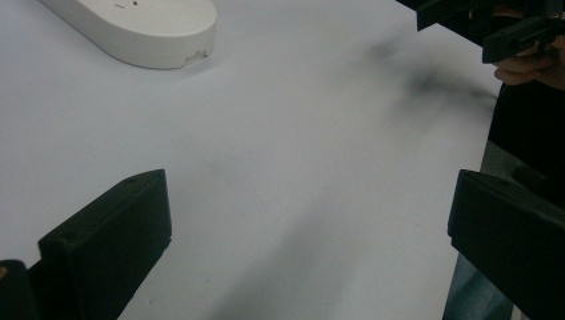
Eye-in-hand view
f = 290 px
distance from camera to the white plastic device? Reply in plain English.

208 mm or so.

